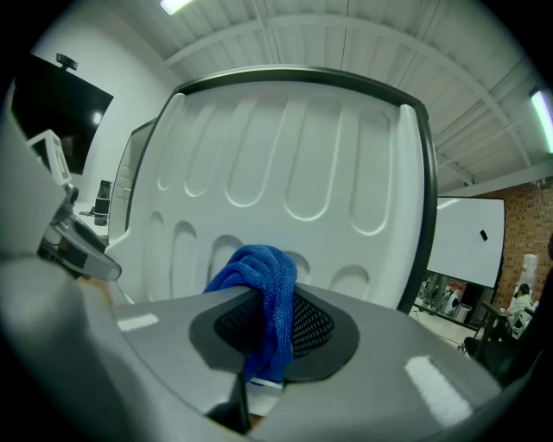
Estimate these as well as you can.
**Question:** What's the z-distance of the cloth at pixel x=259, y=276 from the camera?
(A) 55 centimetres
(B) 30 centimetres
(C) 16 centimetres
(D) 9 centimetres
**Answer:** D

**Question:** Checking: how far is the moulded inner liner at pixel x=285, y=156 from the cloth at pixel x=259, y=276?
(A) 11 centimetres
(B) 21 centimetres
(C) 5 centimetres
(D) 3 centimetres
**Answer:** A

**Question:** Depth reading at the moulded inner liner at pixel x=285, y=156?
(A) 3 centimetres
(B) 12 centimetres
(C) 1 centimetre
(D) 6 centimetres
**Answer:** B

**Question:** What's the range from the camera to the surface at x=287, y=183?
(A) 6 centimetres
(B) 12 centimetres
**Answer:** B

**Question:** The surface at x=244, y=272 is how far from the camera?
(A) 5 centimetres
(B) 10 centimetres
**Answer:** B

